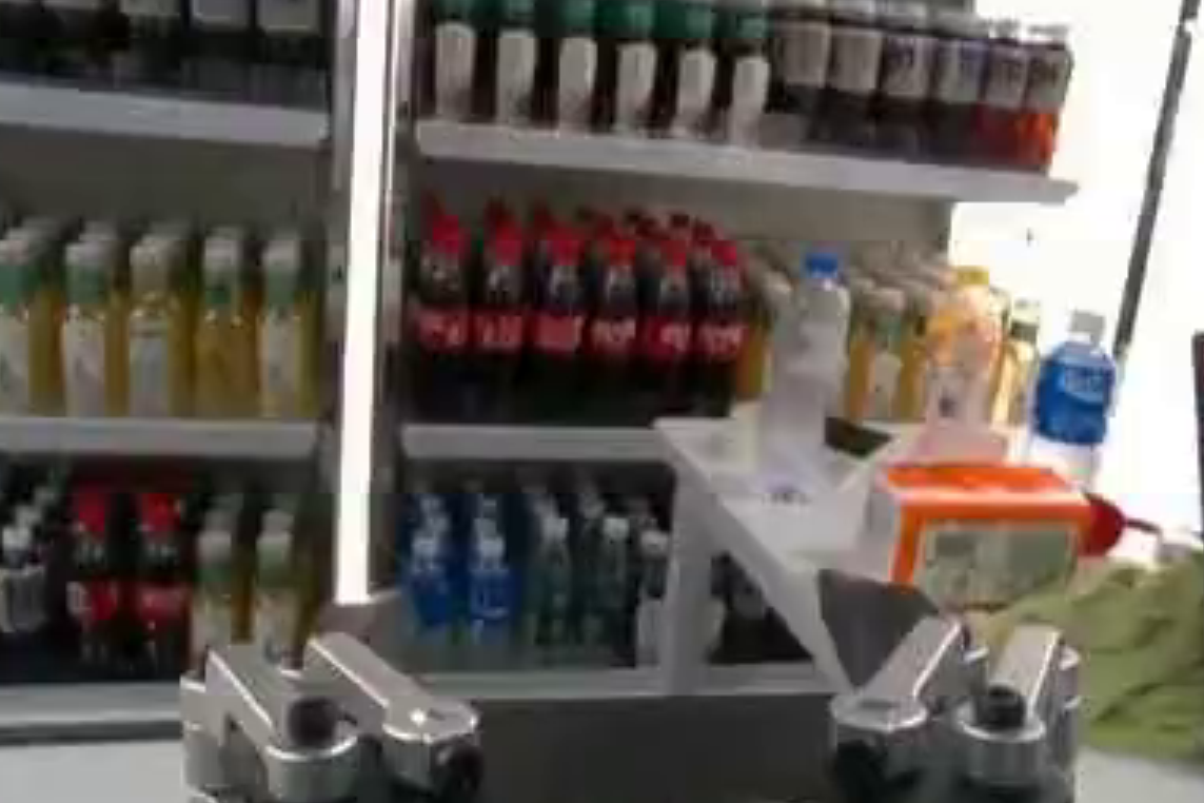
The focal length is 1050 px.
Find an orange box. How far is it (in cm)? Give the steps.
Pixel: (974, 526)
Edge pixels: (861, 535), (1082, 535)
Apparent size = 1082 - 861 = 221 px
Real size: about 15.6 cm
Distance = focal length * real size / apparent size = 1050 * 15.6 / 221 = 74.1 cm
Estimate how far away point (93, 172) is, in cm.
143.6
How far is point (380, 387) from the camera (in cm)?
114.3
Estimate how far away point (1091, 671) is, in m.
0.61
